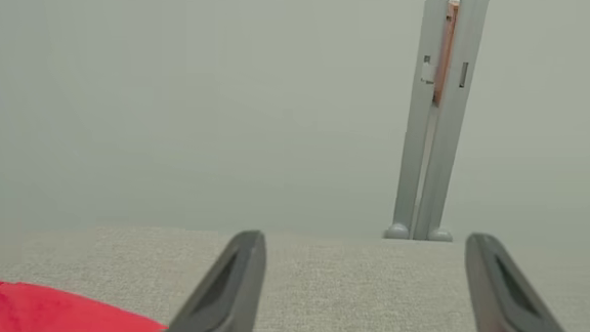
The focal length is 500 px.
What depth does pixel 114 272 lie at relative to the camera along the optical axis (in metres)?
0.393

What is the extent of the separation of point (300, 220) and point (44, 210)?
393mm

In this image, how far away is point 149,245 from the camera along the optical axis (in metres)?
0.444

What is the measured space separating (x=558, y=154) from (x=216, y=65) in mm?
525

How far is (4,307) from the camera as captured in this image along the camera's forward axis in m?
0.281

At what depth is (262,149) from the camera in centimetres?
76.3

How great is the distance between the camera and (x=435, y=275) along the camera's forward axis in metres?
0.407

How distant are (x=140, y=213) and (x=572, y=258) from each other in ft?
2.010

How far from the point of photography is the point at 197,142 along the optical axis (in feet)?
2.500

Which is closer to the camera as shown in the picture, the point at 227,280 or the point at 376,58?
the point at 227,280

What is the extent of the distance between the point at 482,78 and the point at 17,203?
0.718 metres

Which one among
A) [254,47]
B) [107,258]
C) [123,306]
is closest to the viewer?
[123,306]

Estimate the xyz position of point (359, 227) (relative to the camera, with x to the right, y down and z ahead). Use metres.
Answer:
(0.103, 0.101, 0.800)

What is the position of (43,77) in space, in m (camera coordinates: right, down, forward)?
(-0.342, -0.119, 0.735)

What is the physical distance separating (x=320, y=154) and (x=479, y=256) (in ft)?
2.194

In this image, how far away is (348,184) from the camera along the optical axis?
778 mm

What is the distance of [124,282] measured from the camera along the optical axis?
1.240 feet

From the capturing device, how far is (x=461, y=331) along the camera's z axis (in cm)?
32.7

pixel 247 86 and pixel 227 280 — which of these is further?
pixel 247 86

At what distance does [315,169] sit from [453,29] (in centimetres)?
27.9

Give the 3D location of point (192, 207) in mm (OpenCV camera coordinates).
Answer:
(-159, 66, 796)

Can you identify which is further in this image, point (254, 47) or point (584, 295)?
point (254, 47)

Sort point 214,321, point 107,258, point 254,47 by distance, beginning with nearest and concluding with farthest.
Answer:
1. point 214,321
2. point 107,258
3. point 254,47
